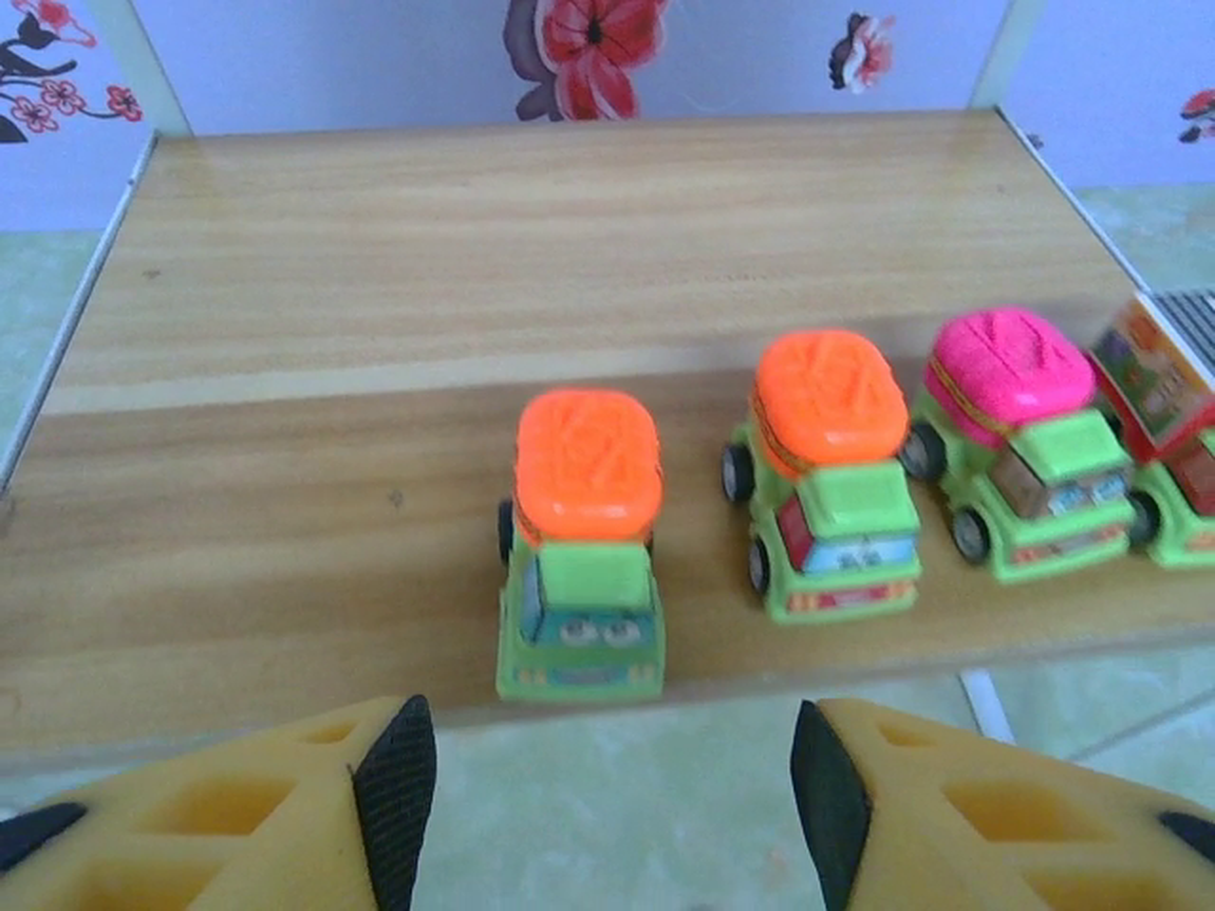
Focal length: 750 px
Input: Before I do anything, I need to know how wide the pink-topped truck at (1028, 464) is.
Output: 0.03 meters
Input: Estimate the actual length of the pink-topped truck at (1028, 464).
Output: 0.06 meters
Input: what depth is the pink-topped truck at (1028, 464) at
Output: 0.14 meters
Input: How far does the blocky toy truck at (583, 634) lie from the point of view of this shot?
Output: 0.12 meters
